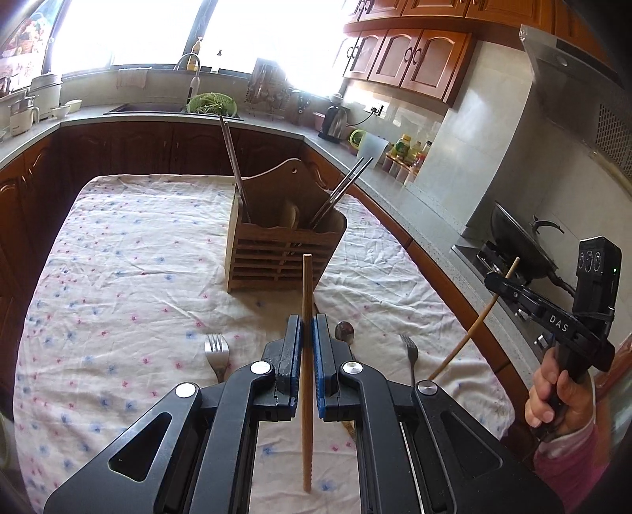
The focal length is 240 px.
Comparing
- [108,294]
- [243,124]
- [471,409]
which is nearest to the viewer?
[108,294]

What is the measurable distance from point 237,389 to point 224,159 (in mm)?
1338

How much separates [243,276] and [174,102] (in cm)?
160.5

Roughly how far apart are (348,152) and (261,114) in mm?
670

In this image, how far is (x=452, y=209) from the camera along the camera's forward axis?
0.840 meters

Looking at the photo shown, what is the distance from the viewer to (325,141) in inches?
51.44

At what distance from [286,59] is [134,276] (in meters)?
1.975

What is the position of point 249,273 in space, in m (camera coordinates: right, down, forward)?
(-0.075, 0.019, 0.328)

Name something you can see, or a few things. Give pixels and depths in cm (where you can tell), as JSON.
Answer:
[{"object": "slatted brown wooden utensil caddy", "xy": [277, 253], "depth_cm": 32.1}, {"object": "steel fork", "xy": [216, 350], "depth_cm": 25.3}, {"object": "steel spoon", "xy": [345, 331], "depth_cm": 33.3}, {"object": "slim light-wood chopstick", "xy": [307, 356]}, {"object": "white flower-print tablecloth", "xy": [119, 277], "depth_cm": 27.9}]

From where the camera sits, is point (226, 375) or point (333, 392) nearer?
point (333, 392)

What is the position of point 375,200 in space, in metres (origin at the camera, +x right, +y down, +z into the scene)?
(0.246, -0.202, 0.800)

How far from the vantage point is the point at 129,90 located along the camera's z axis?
101.5 cm

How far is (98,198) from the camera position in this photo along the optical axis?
0.379m

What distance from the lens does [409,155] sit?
1228 millimetres

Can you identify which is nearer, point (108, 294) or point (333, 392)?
point (333, 392)

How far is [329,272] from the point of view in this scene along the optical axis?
45.2cm

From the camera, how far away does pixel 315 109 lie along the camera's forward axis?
1.574 meters

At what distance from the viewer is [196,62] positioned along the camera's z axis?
1.103m
